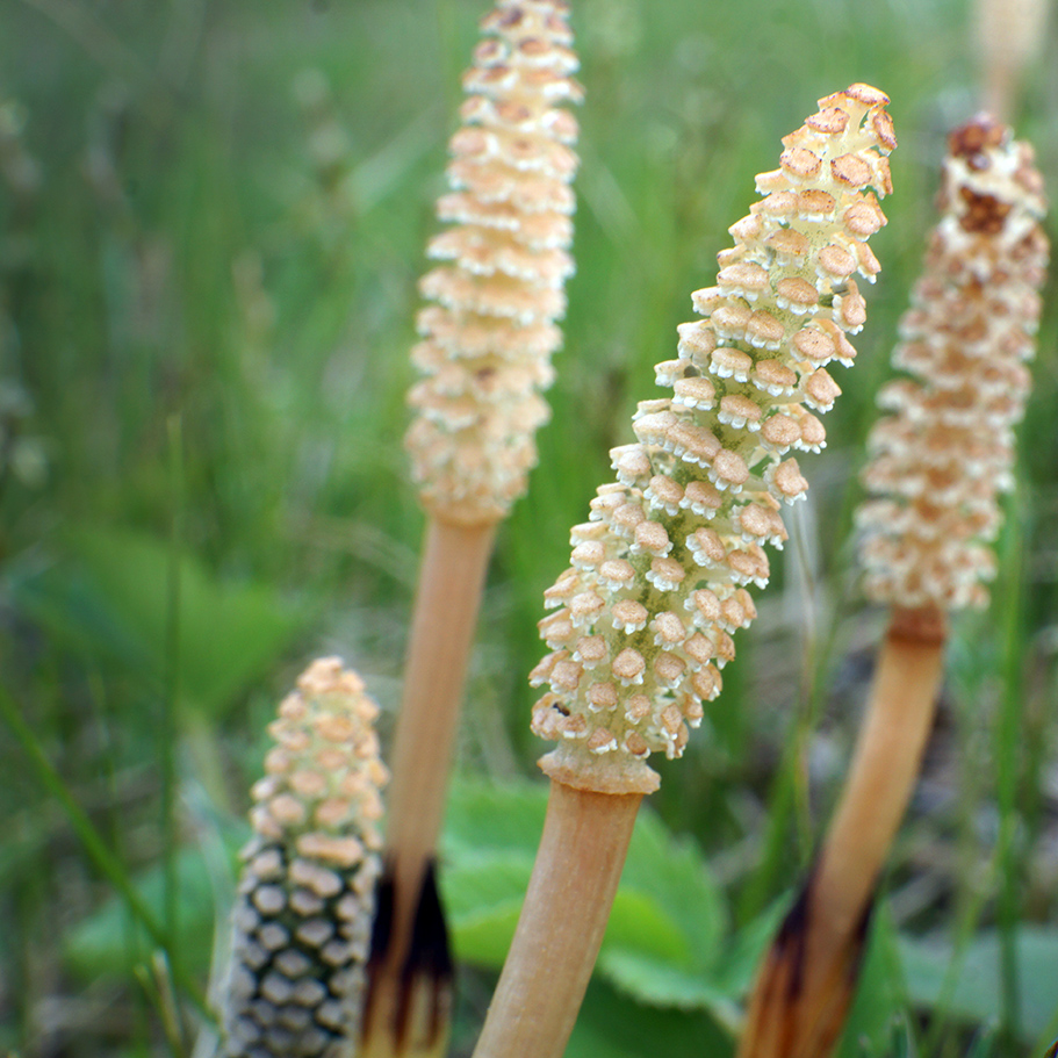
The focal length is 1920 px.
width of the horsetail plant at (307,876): 0.7 cm
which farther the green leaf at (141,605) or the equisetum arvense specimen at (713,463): the green leaf
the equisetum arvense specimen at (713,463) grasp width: 0.8 cm
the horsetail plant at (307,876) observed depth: 9.8 cm
